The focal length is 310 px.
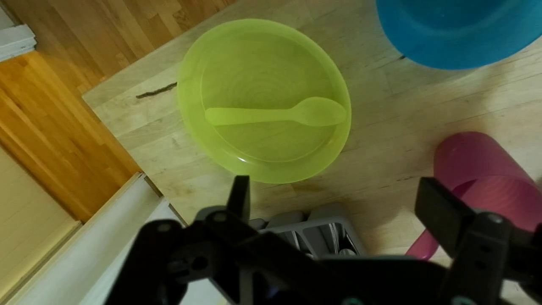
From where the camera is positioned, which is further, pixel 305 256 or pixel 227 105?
pixel 227 105

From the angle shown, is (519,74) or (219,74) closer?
(519,74)

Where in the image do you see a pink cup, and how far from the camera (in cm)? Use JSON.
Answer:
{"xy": [470, 156], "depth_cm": 25.7}

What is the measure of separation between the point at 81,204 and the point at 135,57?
4.303ft

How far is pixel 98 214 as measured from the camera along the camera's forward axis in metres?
1.596

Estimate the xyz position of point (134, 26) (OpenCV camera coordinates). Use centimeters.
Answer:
(-60.2, -55.1, 134.2)

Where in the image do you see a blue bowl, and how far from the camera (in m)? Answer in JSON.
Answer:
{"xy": [457, 38], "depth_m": 0.249}

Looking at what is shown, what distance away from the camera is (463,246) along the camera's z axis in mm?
92

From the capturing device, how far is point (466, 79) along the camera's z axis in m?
0.272

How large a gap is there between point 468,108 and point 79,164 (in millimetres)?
2187

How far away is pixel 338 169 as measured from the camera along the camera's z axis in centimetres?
36.1

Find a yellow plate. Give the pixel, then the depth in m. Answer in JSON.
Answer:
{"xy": [262, 68], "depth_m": 0.313}

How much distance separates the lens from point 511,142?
0.293m

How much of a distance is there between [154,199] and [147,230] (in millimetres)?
1887

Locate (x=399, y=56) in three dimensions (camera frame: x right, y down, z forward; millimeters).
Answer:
(111, -86, 275)

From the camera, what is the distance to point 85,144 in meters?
1.841

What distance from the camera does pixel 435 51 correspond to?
0.248m

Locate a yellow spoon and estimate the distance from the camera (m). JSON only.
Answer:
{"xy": [275, 115], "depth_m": 0.329}

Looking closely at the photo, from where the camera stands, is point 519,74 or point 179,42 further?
point 179,42

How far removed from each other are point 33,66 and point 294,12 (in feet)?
6.188

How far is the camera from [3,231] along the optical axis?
77.04 inches
